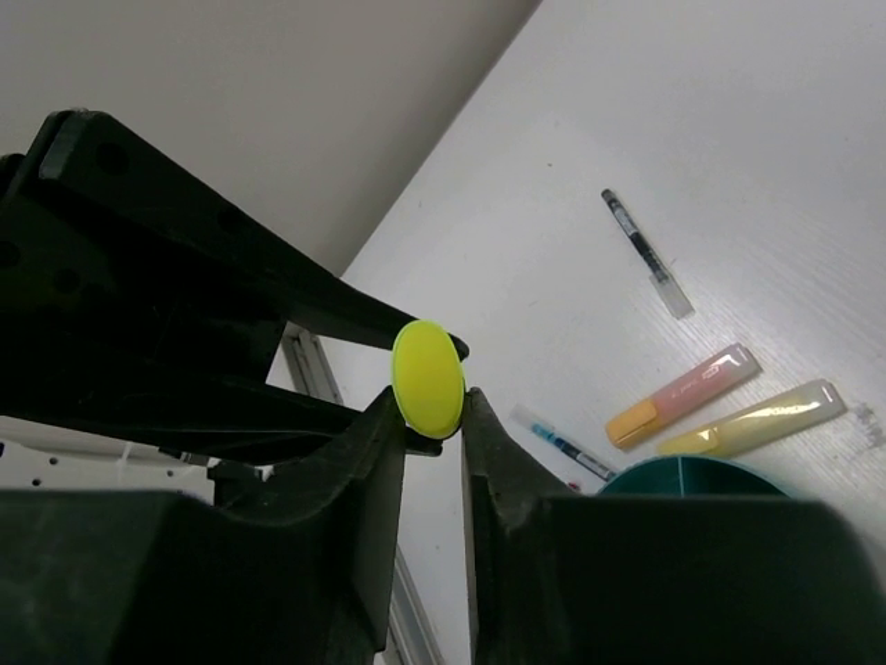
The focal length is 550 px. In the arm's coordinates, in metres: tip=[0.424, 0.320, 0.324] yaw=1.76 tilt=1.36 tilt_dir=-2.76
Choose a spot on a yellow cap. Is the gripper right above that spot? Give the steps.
Yellow cap: at (428, 377)
Spot straight below the gripper: (753, 496)
Offset right in the image ≈ 0.011 m (measured parallel to the ground, though from here the point appears left of the landing spot)
Offset up in the image ≈ 0.000 m
Image right, in the arm's axes = (cos(yaw), sin(yaw)) = (cos(1.76), sin(1.76)) = (-0.188, 0.982)
Image up, in the arm's axes = (-sin(yaw), cos(yaw)) = (-0.982, -0.188)
Move = offset right × image right + offset up × image up = 0.011 × (-0.188, 0.982) + 0.000 × (-0.982, -0.188) = (-0.002, 0.011) m
Goal = tip + move = (0.424, 0.320) + (-0.002, 0.011) = (0.422, 0.331) m
Length of the move = √((-0.002)² + 0.011²) = 0.011 m
Lined up (within 0.02 m)? 0.011 < 0.02, so yes
